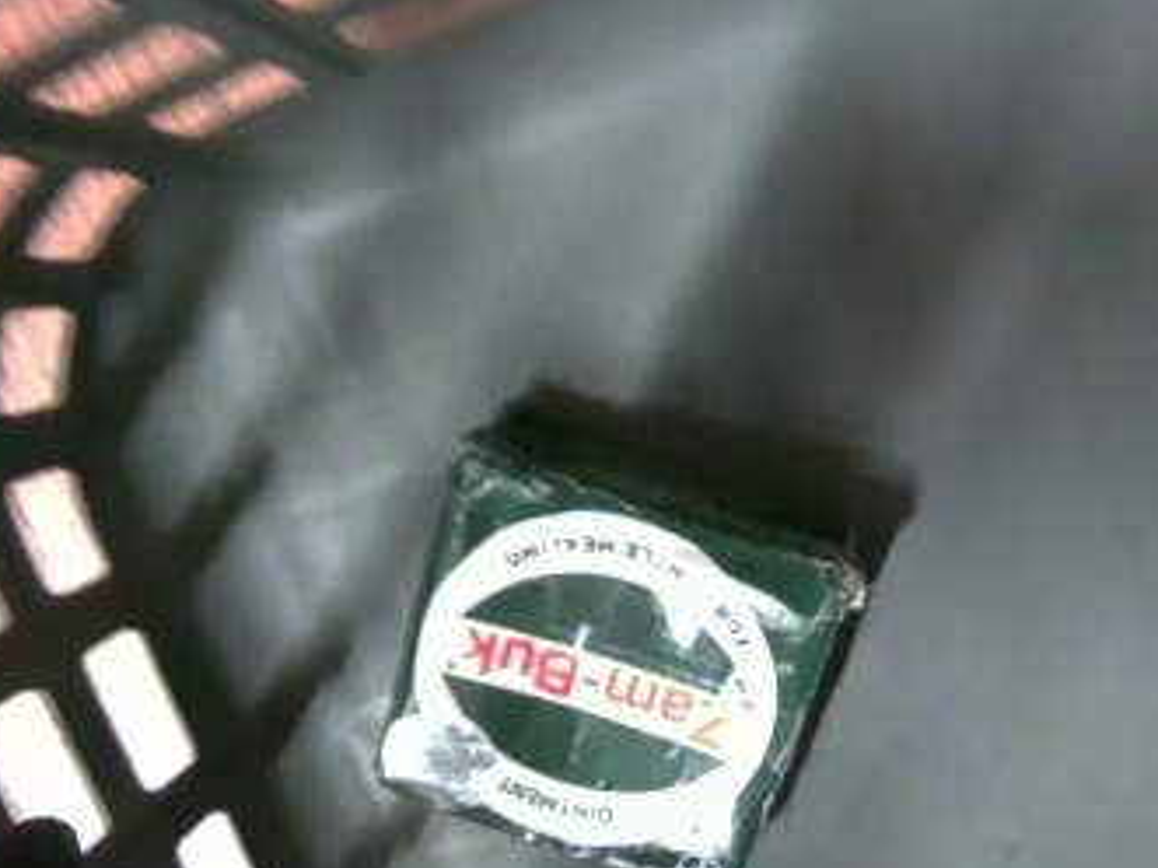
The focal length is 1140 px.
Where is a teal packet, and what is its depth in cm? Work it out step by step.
Position in the image: (631, 610)
Endpoints: (426, 585), (800, 742)
Size in pixels = sqrt((800 - 426)^2 + (742 - 585)^2) = 406 px
Real size ≈ 6.1 cm
Depth = focal length * real size / size in pixels = 1140 * 6.1 / 406 = 17.1 cm
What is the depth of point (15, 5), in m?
0.113
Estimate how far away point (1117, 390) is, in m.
0.177
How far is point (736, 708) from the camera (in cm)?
17.2
